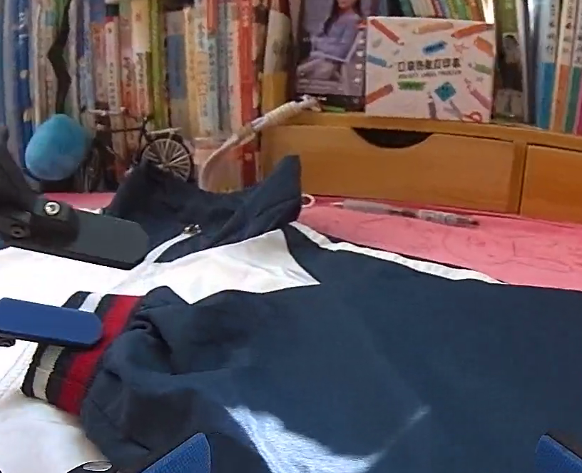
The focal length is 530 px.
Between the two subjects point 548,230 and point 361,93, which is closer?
point 548,230

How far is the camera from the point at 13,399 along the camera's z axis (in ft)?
0.757

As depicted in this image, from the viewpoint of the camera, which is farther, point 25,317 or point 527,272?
point 527,272

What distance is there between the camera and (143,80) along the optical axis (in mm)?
591

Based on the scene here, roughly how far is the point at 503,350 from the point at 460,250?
0.182m

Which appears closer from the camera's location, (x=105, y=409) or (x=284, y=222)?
(x=105, y=409)

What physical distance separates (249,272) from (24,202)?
19.1 cm

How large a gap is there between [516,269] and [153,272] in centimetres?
26.5

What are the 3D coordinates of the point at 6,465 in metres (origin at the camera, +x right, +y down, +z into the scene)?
(-0.123, 0.089, 0.187)

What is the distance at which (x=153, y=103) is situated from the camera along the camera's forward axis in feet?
1.972

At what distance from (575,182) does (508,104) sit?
0.346 ft

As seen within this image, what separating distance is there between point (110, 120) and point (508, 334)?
0.522 meters

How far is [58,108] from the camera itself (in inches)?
23.67

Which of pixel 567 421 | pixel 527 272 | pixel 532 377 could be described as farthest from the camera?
pixel 527 272

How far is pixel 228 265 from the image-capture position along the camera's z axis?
35.4 cm

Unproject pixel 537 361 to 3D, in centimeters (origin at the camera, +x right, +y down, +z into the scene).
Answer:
(11.6, 5.8, 23.0)

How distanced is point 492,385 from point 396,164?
0.309m

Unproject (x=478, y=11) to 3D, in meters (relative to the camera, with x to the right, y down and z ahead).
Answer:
(0.182, -0.237, 0.492)

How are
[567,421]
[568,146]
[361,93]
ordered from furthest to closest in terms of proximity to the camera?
[361,93], [568,146], [567,421]

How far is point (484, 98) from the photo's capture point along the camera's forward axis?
454 mm

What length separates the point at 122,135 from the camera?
0.611m

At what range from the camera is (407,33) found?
1.493ft

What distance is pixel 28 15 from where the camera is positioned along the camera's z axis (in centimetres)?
56.1
